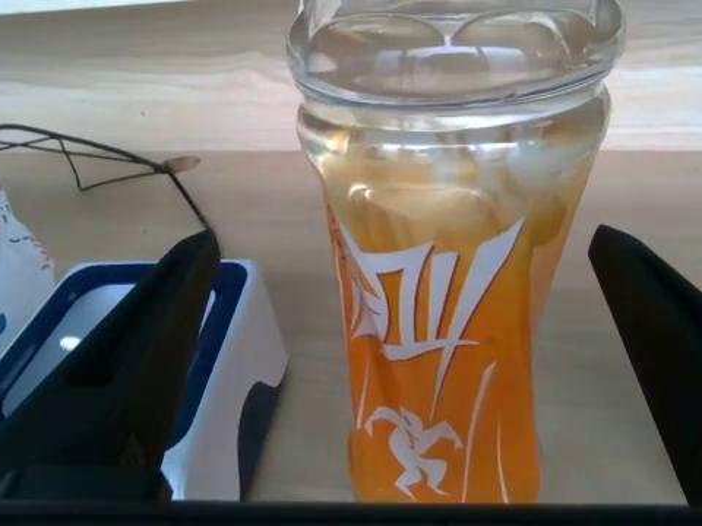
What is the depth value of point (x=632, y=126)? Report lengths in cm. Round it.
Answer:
40 cm
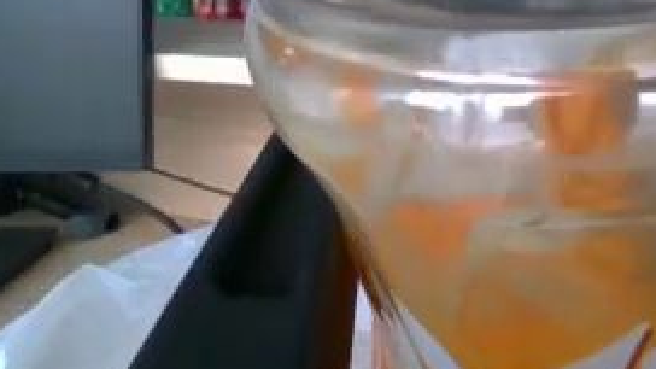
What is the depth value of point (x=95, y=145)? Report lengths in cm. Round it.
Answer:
58 cm
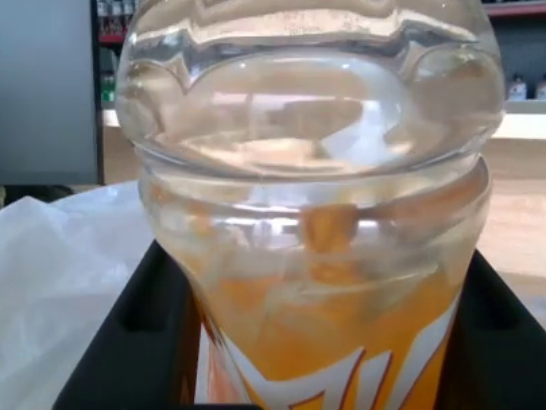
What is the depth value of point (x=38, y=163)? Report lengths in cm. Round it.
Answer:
49 cm
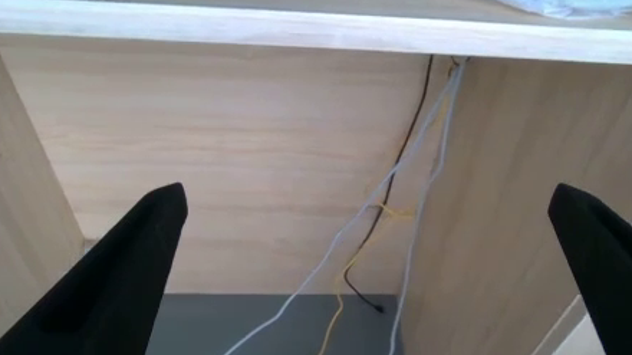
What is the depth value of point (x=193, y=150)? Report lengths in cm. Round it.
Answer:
88 cm
